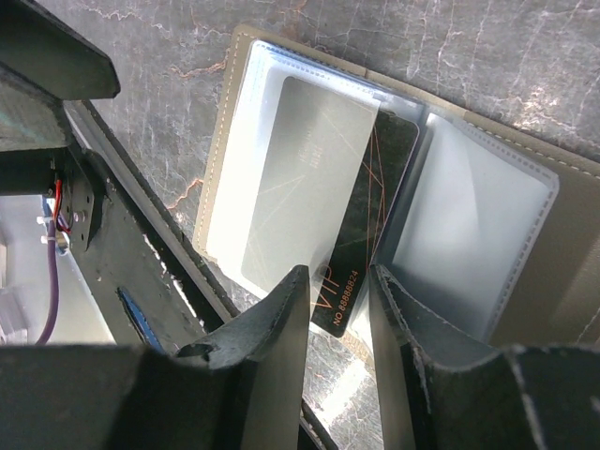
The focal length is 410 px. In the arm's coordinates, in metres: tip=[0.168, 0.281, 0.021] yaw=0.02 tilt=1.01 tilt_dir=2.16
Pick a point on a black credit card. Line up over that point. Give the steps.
Black credit card: at (396, 131)
Spot straight below the gripper: (339, 273)
Gap right in the picture ≈ 0.025 m
Gap up in the picture ≈ 0.049 m
Picture right, in the arm's axes = (cos(yaw), sin(yaw)) = (cos(0.02), sin(0.02)) = (1.000, 0.020)
Picture up, in the arm's axes = (-sin(yaw), cos(yaw)) = (-0.020, 1.000)
Move = gap right × picture right + gap up × picture up = 0.025 × (1.000, 0.020) + 0.049 × (-0.020, 1.000) = (0.024, 0.050) m
Goal = tip + move = (0.168, 0.281) + (0.024, 0.050) = (0.192, 0.331) m
Distance to move = √(0.024² + 0.050²) = 0.055 m
Lined up before the move (within 0.02 m)? 0.055 ≥ 0.02, so no
